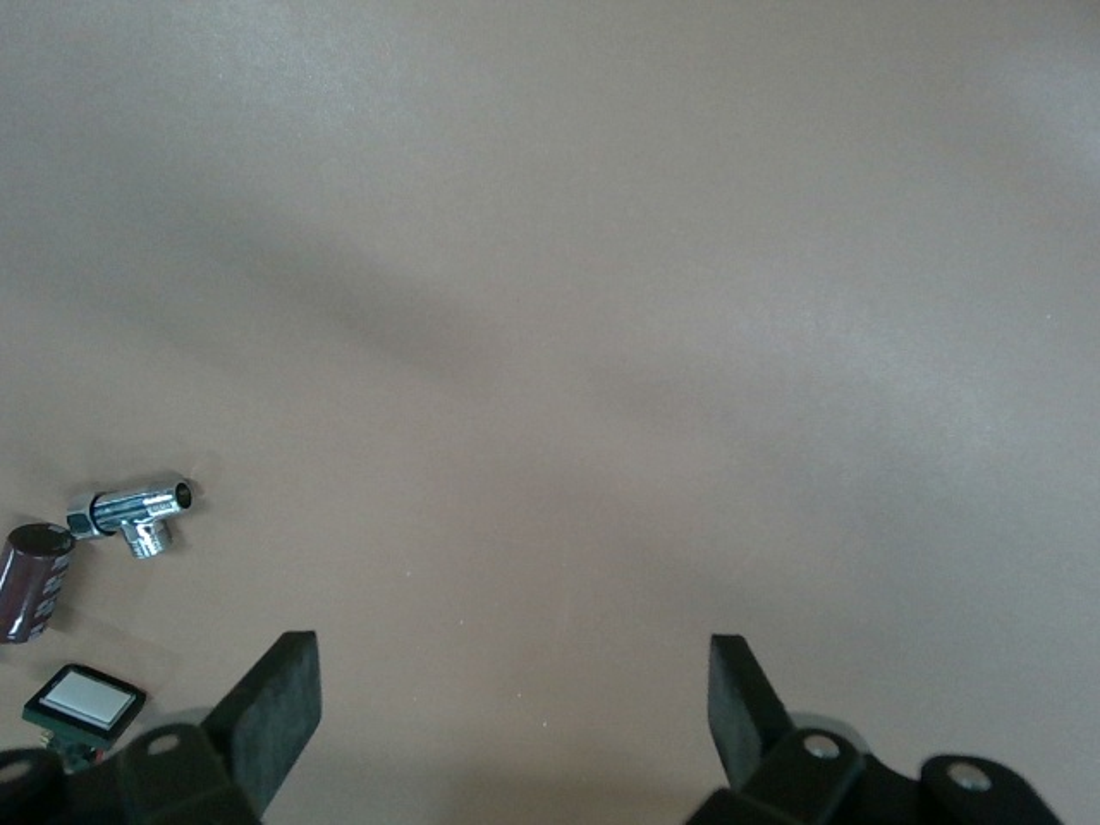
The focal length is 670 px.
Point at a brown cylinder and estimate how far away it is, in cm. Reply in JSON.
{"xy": [36, 554], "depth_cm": 35.2}
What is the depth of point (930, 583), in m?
0.38
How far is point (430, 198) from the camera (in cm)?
32.4
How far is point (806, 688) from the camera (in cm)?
39.7
